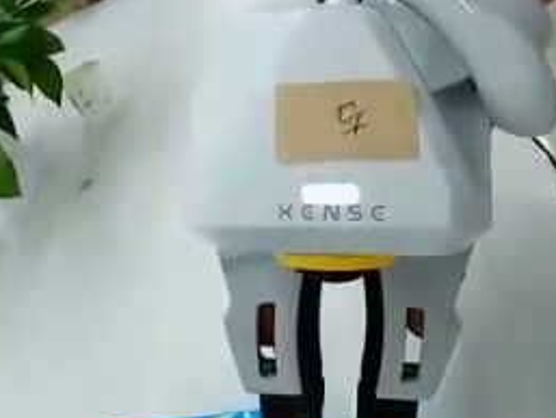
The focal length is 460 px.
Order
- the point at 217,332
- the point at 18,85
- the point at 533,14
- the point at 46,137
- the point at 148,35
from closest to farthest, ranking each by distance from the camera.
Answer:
the point at 533,14, the point at 217,332, the point at 18,85, the point at 46,137, the point at 148,35

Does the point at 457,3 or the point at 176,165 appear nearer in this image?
the point at 457,3

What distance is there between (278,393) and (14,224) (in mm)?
518

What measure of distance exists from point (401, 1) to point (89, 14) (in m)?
1.53

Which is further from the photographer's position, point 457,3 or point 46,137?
point 46,137

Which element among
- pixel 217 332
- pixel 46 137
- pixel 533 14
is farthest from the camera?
pixel 46 137

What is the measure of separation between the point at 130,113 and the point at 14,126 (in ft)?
0.69

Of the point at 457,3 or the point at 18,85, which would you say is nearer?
the point at 457,3

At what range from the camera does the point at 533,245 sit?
0.996ft

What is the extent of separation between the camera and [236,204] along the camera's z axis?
8.3 cm

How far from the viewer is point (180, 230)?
1.378ft

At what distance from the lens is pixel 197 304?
13.89 inches

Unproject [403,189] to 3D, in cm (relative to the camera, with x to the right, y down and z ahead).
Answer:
(2.2, -0.4, 7.7)

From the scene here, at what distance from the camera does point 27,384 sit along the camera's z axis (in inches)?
13.56

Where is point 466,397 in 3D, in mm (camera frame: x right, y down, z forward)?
(113, 112, 242)

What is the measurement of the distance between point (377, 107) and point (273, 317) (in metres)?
0.10

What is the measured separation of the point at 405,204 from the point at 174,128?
1.699 ft

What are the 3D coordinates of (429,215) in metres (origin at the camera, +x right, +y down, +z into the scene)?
(0.026, 0.001, 0.077)

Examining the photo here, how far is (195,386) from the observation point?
301 mm

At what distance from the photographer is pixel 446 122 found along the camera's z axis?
88 millimetres

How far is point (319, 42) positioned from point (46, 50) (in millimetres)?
520

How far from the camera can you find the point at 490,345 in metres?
0.26

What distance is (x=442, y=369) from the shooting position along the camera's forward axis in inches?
5.62
